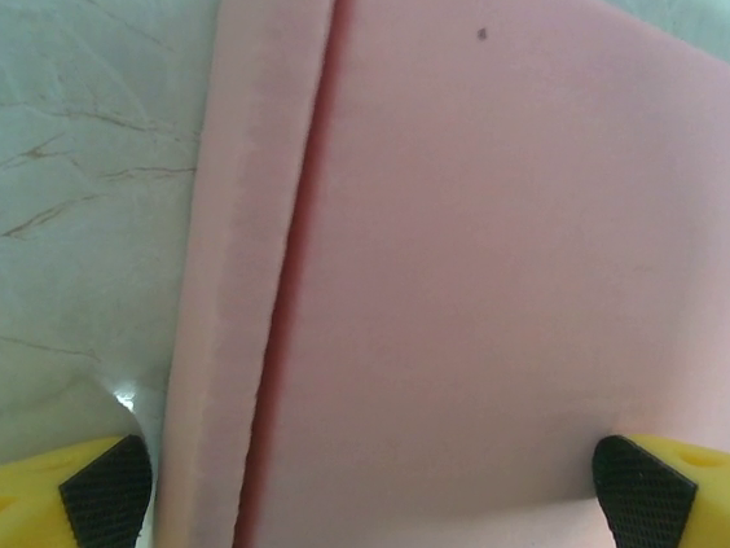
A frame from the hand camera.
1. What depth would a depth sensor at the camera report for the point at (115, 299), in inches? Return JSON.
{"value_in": 3.3}
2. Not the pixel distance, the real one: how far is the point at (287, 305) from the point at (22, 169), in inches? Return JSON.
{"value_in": 1.7}
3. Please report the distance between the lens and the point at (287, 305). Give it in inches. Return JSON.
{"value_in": 2.9}
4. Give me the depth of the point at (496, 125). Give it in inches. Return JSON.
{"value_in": 3.1}
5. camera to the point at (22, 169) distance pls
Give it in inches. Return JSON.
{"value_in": 2.9}
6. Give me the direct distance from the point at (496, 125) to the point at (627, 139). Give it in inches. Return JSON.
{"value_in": 1.1}
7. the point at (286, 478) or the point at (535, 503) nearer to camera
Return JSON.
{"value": "point at (286, 478)"}
